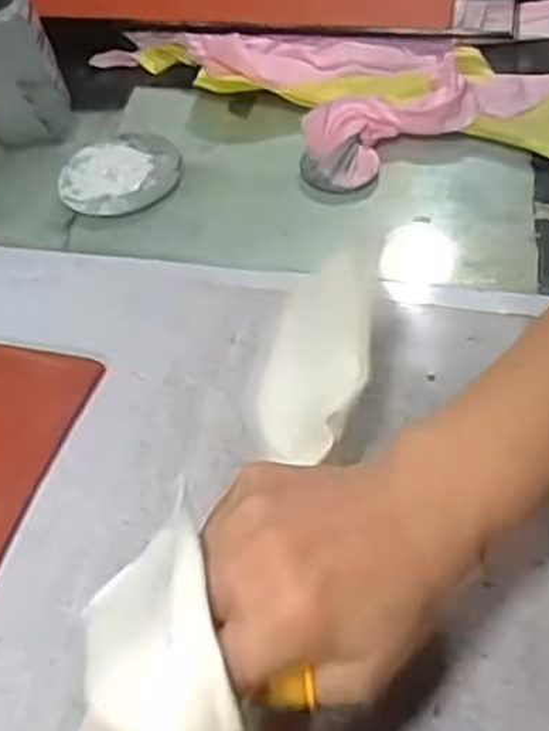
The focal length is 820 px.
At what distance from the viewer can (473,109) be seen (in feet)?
1.780

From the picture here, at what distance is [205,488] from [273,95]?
313 mm

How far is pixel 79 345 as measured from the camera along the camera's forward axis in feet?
1.524

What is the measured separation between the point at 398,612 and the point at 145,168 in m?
0.382

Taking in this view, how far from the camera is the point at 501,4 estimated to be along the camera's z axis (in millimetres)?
613

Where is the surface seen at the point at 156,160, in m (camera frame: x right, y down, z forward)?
(-0.083, -0.145, 0.562)

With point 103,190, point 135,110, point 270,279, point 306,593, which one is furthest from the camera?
point 135,110

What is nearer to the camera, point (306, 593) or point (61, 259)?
point (306, 593)

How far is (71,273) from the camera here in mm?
501

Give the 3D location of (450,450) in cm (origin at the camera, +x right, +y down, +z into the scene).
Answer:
(6.6, 3.1, 30.9)

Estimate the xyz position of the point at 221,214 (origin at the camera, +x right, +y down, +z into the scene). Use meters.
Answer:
(-0.034, -0.098, 0.520)

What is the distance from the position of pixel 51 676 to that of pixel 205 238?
0.260 metres

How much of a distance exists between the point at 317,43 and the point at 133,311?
26.9 cm

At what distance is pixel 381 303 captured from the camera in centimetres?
45.4

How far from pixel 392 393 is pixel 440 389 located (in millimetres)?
25

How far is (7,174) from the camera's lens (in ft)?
1.935

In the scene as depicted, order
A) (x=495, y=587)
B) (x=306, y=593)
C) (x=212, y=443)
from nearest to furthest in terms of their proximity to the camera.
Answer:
(x=306, y=593) < (x=495, y=587) < (x=212, y=443)

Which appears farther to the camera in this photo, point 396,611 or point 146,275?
point 146,275

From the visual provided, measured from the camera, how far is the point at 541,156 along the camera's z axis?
0.518 meters

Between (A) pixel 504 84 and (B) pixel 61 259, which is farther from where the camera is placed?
(A) pixel 504 84

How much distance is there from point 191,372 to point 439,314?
0.456 ft

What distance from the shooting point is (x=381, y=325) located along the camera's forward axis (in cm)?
44.3

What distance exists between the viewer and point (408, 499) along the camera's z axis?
0.293 m
